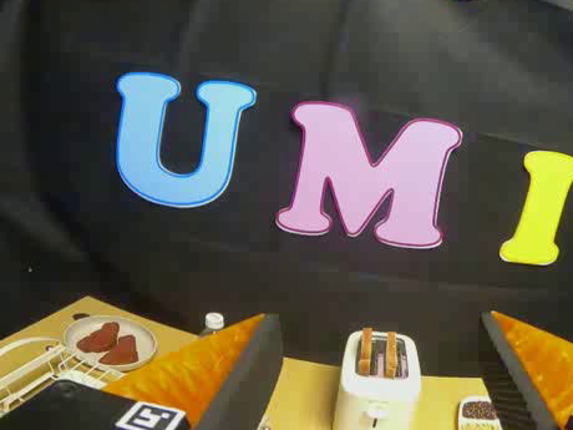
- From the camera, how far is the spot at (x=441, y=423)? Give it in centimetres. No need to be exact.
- 62 centimetres
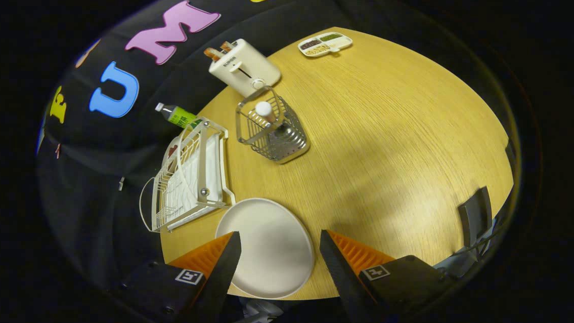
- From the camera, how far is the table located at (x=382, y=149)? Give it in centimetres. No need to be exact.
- 19 centimetres
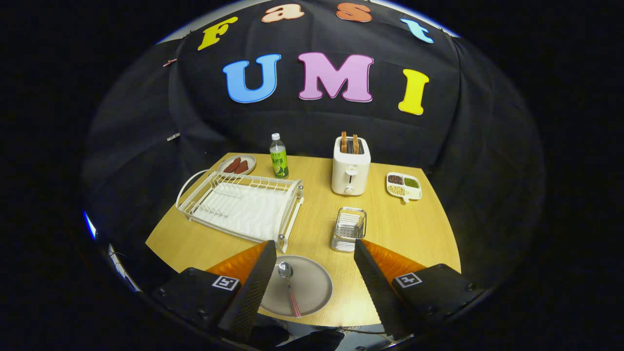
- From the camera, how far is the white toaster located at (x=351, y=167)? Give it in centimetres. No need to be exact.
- 49 centimetres
